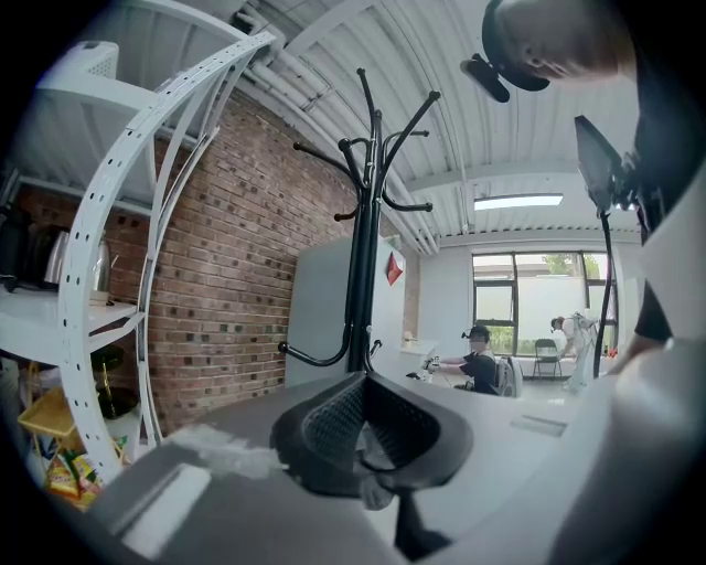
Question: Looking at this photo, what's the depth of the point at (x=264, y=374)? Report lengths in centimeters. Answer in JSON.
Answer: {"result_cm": 89.0}

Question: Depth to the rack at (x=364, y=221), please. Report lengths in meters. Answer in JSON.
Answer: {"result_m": 0.303}

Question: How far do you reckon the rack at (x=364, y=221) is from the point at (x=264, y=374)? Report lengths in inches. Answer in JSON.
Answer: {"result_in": 42.3}

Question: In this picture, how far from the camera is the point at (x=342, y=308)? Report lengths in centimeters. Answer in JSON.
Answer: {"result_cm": 74.3}

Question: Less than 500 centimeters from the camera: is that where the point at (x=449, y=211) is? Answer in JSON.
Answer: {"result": true}

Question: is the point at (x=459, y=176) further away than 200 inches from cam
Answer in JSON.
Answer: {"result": false}

